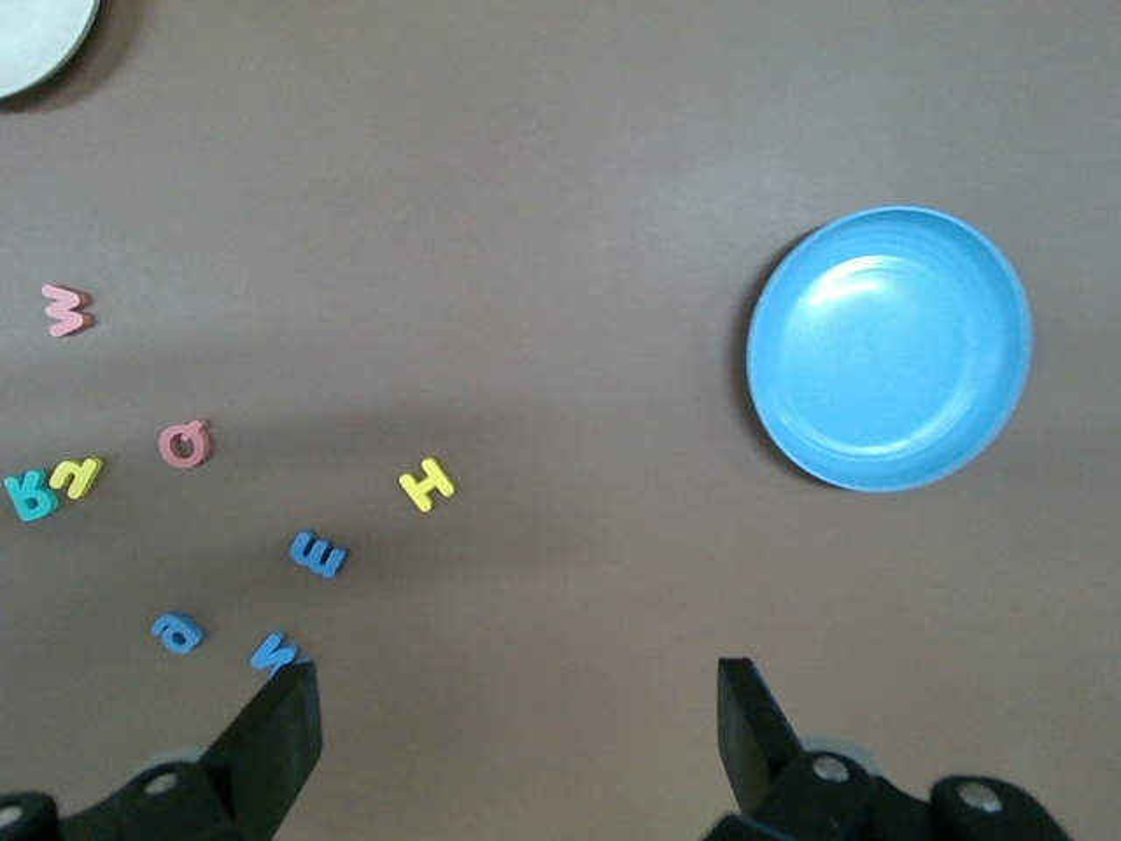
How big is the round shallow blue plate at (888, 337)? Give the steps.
Physical size ≈ 19.5 cm
Edge pixels: (888, 207), (888, 489)
Apparent size = 489 - 207 = 282 px
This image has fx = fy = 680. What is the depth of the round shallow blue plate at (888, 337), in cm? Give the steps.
Distance from the camera = focal length * physical size / apparent size = 680 * 19.5 / 282 = 47.0 cm
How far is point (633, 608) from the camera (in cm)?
51.6
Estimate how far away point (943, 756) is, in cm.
54.3
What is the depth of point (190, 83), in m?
0.451
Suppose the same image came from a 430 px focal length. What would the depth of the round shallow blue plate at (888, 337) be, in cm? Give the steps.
Distance from the camera = focal length * physical size / apparent size = 430 * 19.5 / 282 = 29.7 cm
